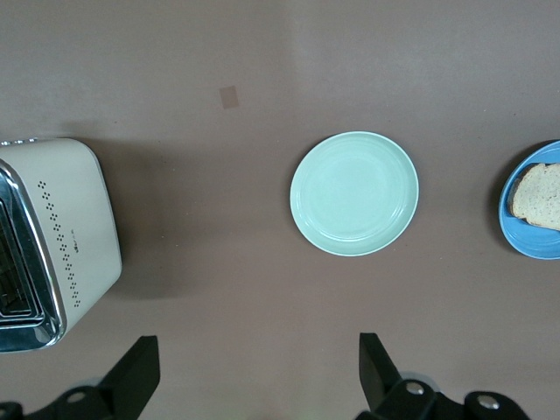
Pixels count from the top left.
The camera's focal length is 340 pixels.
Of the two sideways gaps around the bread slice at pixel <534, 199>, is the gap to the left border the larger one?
yes

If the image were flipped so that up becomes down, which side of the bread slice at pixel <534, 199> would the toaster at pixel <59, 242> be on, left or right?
left

